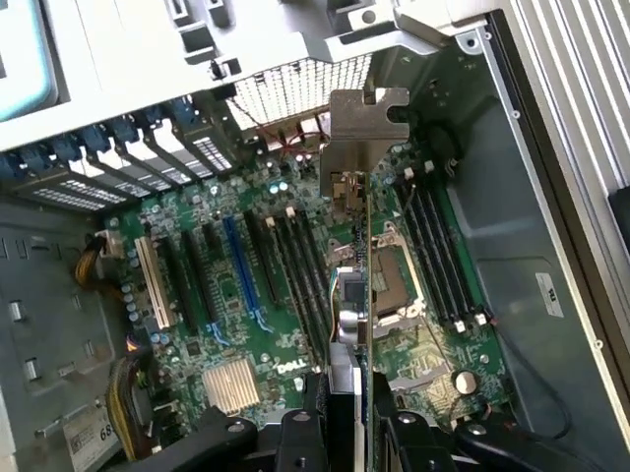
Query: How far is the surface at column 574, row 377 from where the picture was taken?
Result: 24.8 cm
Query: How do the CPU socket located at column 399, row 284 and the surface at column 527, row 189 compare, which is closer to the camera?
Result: the surface at column 527, row 189
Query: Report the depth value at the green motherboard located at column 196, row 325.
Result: 36.0 cm
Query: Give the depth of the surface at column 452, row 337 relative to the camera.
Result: 36.3 cm
